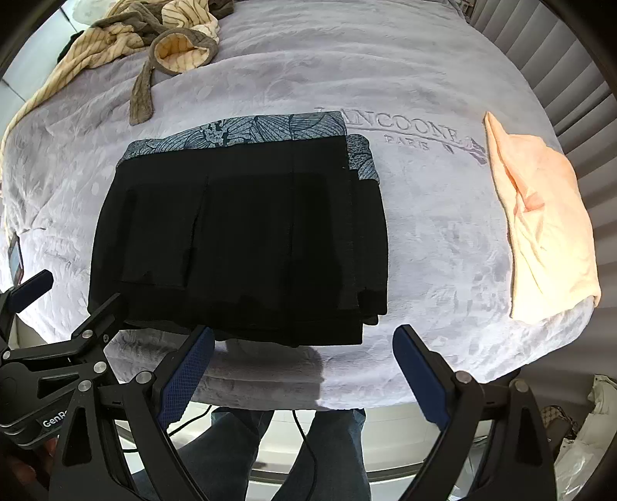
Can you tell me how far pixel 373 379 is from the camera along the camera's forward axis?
0.646 feet

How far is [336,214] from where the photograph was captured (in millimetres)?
160

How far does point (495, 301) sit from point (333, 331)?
19.6 cm

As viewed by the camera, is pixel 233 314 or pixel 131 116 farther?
pixel 131 116

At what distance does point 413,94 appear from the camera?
24.8cm

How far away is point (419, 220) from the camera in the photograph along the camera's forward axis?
0.209 meters

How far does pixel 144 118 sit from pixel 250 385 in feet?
1.290

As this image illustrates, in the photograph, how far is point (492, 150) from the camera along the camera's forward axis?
9.39 inches

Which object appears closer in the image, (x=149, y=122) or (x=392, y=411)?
(x=149, y=122)

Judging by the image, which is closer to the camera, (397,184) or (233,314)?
(233,314)

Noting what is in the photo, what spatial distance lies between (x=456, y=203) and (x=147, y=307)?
31.1cm

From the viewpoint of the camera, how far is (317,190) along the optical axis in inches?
6.54

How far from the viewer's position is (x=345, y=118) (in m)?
0.247

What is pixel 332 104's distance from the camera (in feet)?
0.817

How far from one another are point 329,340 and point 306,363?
0.240ft

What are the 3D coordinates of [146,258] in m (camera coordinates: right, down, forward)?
(-0.125, -0.003, 0.159)

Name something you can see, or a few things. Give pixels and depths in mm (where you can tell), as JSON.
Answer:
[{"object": "peach cloth", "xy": [548, 216]}, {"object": "soft purple blanket", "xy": [423, 231], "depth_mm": 206}]

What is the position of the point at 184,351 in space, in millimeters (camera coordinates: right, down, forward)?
(-50, 37, 85)
